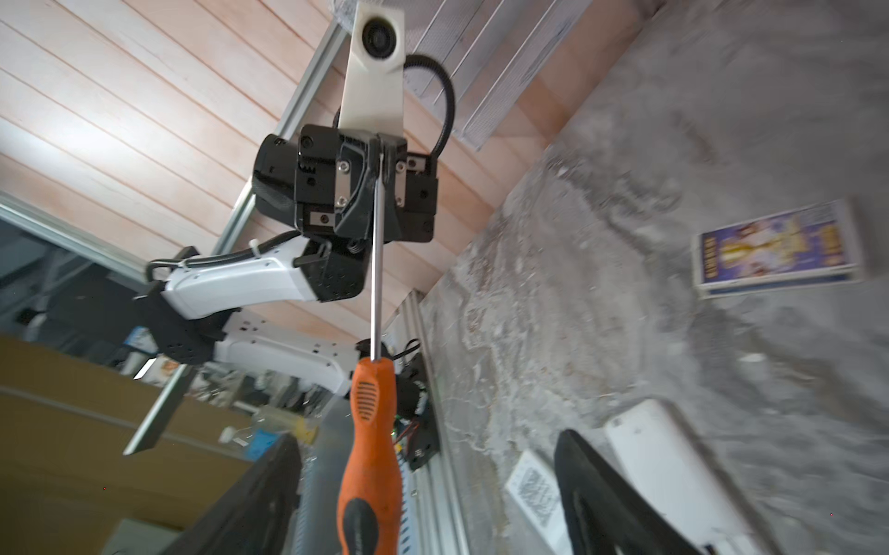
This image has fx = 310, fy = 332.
What distance separates the orange-handled steel screwdriver at (368, 505) from the camera? Measure in centimeters. Format: JSON

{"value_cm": 13.4}

I need to center on the orange-handled steel screwdriver at (368, 505). Shift left or right? Format: JSON

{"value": "left"}

Teleop check: in the wrist view, should I jog up or down to line up with the orange-handled steel screwdriver at (368, 505), and how far? Measure in centimeters. Format: JSON Positive means up.

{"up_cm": -5.6}

